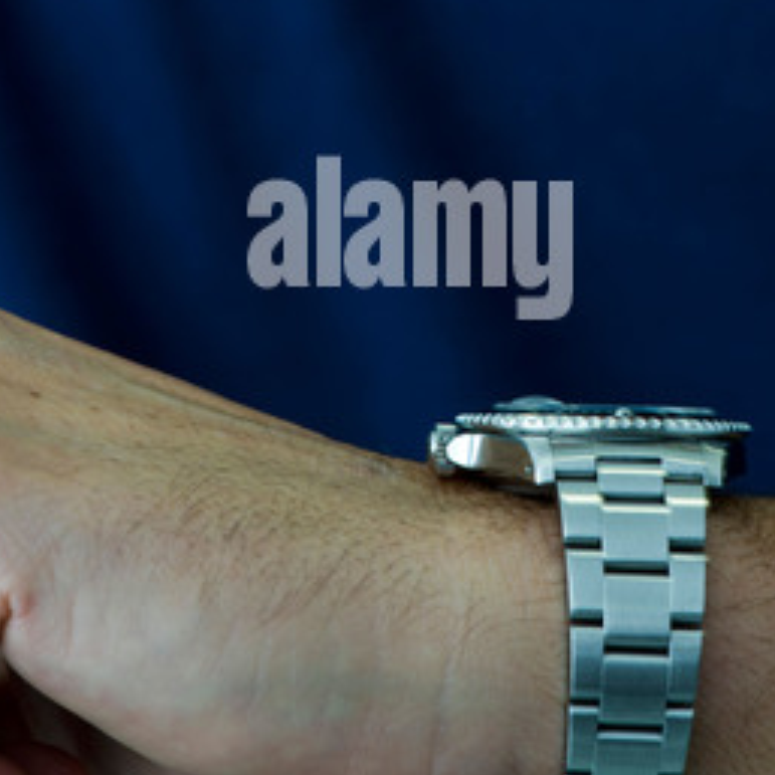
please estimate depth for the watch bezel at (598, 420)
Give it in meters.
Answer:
0.348 m.
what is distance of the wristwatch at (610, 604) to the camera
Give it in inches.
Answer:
13.1 in.
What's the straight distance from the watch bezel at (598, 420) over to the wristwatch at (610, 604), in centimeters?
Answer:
2.8 cm.
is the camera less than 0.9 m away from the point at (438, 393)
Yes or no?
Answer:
Yes.
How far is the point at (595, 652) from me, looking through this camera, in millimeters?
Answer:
330 mm.
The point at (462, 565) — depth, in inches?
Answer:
13.3 in.
